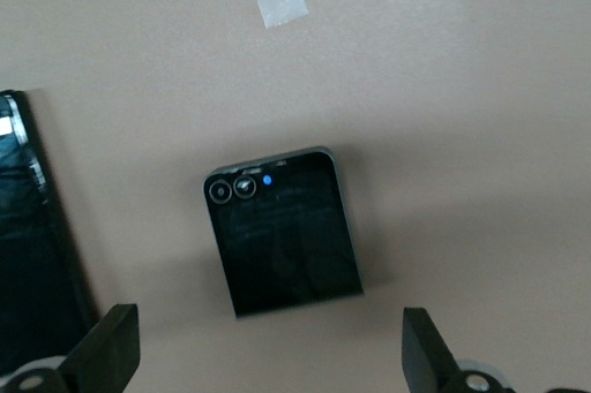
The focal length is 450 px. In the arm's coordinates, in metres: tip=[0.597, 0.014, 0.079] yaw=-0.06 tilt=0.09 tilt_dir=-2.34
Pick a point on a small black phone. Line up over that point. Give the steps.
Small black phone: at (285, 235)
Where the gripper would land: (288, 245)
Offset right in the picture ≈ -0.002 m
Offset up in the picture ≈ 0.005 m
Picture right, in the arm's axes = (cos(yaw), sin(yaw)) = (cos(-0.06), sin(-0.06)) = (0.998, -0.060)
Picture up, in the arm's axes = (-sin(yaw), cos(yaw)) = (0.060, 0.998)
Move = offset right × picture right + offset up × picture up = -0.002 × (0.998, -0.060) + 0.005 × (0.060, 0.998) = (-0.002, 0.005) m
Goal = tip + move = (0.597, 0.014) + (-0.002, 0.005) = (0.595, 0.019) m
Distance to move = √((-0.002)² + 0.005²) = 0.005 m
Already lined up (within 0.02 m)? 0.005 < 0.02, so yes
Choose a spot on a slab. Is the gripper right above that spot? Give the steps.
Slab: at (4, 235)
Where the gripper would land: (288, 245)
Offset right in the picture ≈ -0.159 m
Offset up in the picture ≈ 0.002 m
Picture right, in the arm's axes = (cos(yaw), sin(yaw)) = (cos(-0.06), sin(-0.06)) = (0.998, -0.060)
Picture up, in the arm's axes = (-sin(yaw), cos(yaw)) = (0.060, 0.998)
Move = offset right × picture right + offset up × picture up = -0.159 × (0.998, -0.060) + 0.002 × (0.060, 0.998) = (-0.159, 0.012) m
Goal = tip + move = (0.597, 0.014) + (-0.159, 0.012) = (0.438, 0.026) m
Distance to move = √((-0.159)² + 0.012²) = 0.159 m
Lined up (within 0.02 m)? 0.159 ≥ 0.02, so no
